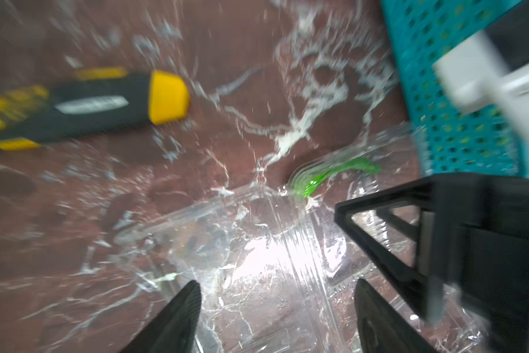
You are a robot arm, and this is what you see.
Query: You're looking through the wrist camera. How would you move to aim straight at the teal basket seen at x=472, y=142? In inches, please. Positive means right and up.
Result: (+7, +1)
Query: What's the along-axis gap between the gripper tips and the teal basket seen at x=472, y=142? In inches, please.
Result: 4
